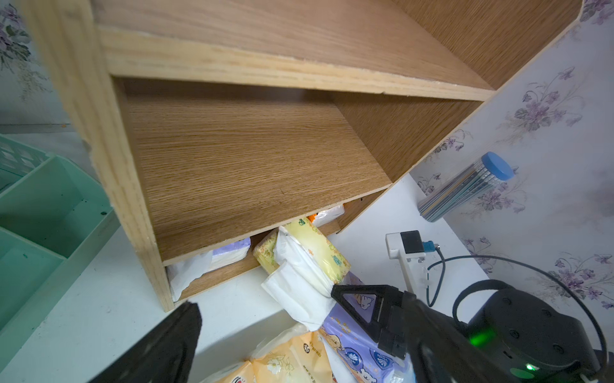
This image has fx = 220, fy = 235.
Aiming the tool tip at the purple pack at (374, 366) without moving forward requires 8.9 cm right and 21.9 cm down.
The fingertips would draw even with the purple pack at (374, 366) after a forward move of 8.4 cm.
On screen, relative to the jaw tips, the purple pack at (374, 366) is lower.
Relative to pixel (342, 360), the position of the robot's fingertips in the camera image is higher.
